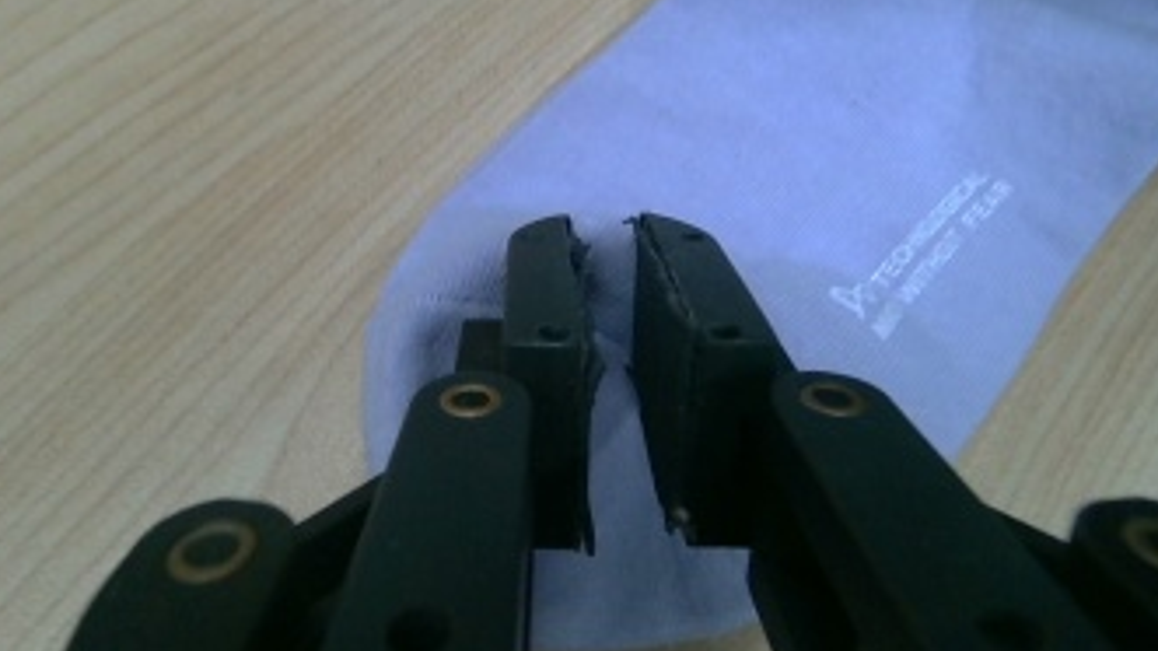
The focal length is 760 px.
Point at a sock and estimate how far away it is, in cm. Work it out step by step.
Pixel: (897, 106)
Opposite edges: (634, 25), (1007, 379)
Size in pixels = sqrt((1007 - 634)^2 + (379 - 25)^2) = 514 px
Actual size ≈ 8.7 cm
Distance = focal length * actual size / size in pixels = 760 * 8.7 / 514 = 12.9 cm
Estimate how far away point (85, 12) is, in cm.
14.2
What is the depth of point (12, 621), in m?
0.103
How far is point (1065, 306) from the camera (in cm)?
12.4
